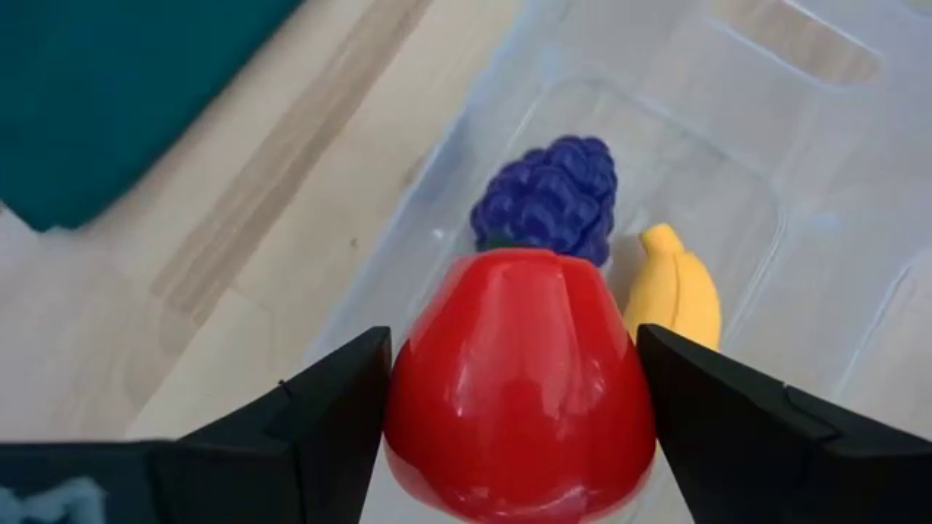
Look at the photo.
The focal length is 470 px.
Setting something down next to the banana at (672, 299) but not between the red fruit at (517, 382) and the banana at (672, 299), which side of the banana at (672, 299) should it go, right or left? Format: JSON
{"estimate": "right"}

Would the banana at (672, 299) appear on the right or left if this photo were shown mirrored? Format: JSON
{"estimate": "left"}

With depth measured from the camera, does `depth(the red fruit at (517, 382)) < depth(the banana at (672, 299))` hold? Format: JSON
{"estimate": "yes"}

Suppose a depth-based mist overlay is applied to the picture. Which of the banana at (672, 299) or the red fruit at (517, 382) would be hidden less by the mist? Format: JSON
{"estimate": "the red fruit"}

